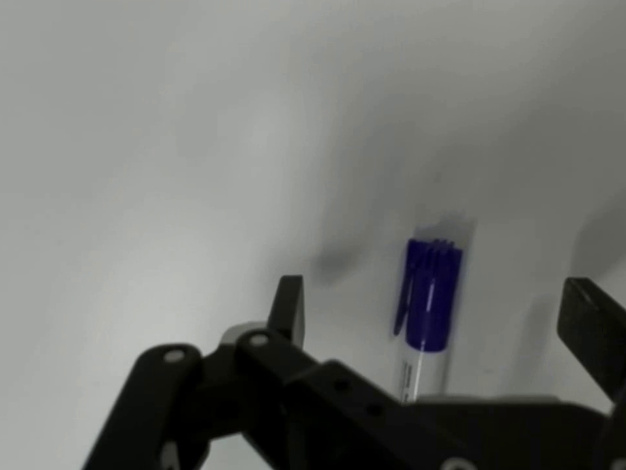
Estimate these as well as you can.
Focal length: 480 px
- how far away is the point at <571, 417> from the camera in this shot
- 0.089 meters
- how far away is the point at <517, 325> from the camera in this shot
- 0.178 meters
- how far away is the point at <346, 311> from the camera in this shot
- 0.184 meters
